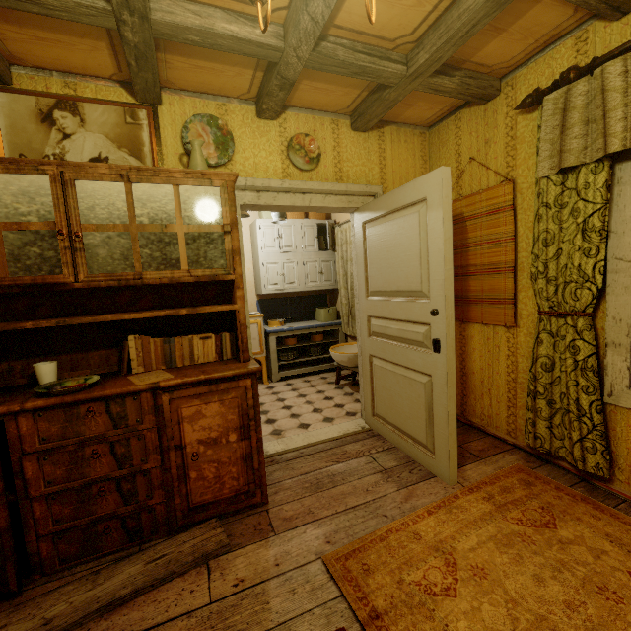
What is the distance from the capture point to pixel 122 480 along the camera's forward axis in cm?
181

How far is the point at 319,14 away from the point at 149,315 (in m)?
1.86

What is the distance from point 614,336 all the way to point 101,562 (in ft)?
10.7

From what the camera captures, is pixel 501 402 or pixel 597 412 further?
pixel 501 402

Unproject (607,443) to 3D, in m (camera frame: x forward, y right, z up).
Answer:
(2.01, 1.87, -0.81)

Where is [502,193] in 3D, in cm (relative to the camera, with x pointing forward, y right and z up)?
(247, 146, 95)

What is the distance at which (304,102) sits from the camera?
8.39 ft

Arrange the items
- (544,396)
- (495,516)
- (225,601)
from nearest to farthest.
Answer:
(225,601) → (495,516) → (544,396)

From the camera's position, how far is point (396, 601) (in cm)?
142

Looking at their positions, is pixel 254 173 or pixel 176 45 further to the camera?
pixel 254 173

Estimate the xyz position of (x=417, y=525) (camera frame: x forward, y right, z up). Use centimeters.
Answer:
(184, 60, -123)

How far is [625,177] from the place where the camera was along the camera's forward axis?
1798 millimetres

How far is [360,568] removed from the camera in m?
1.60

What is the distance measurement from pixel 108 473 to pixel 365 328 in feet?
7.11

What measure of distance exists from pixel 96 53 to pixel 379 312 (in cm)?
257

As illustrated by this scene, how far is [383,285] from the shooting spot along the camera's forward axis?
2.64m

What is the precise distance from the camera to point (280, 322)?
16.6 feet

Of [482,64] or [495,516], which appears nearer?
[495,516]

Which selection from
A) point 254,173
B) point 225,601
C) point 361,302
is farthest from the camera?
point 361,302

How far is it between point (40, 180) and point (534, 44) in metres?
3.10

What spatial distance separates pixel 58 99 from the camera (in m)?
2.04

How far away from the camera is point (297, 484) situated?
7.63 ft

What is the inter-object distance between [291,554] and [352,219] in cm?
265
